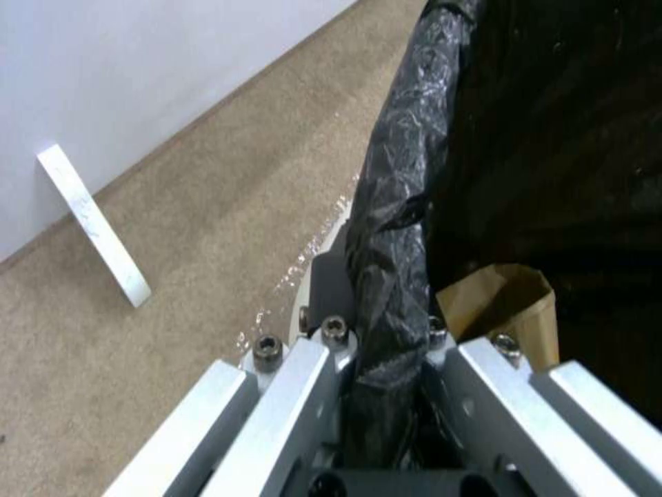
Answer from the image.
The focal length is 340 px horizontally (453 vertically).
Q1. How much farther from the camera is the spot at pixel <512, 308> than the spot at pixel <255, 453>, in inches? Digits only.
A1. 7.4

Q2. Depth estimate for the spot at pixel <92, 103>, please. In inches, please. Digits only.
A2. 15.5

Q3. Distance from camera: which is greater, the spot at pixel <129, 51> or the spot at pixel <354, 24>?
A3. spot at pixel <354, 24>

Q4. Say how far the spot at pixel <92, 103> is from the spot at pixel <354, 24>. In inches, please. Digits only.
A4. 21.2

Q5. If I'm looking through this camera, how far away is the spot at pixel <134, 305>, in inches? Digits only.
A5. 16.6

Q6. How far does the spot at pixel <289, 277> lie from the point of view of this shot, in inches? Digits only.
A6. 18.9

